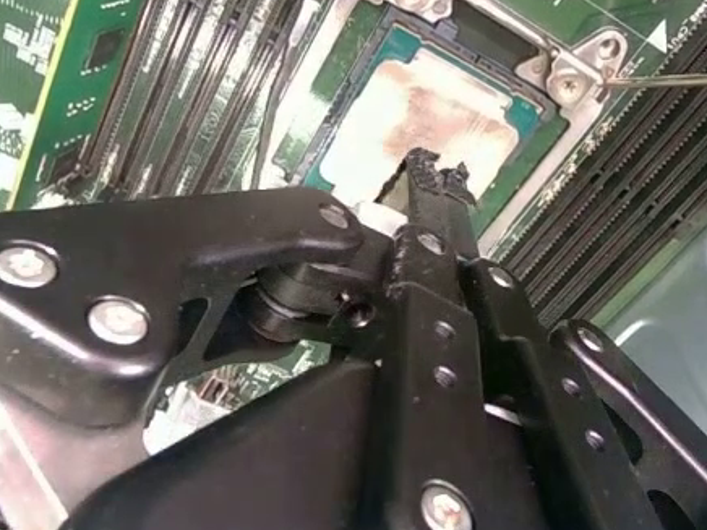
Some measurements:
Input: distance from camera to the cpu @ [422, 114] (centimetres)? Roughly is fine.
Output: 16 cm or so.
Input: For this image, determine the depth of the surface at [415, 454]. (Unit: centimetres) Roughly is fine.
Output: Estimated at 7 cm.
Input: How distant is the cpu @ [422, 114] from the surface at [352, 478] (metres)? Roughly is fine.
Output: Just about 0.11 m.
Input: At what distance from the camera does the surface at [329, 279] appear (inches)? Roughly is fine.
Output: 4 in from the camera.
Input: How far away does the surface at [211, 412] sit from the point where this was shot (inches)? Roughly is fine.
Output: The depth is 10 in.
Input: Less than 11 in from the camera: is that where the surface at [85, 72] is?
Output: Yes
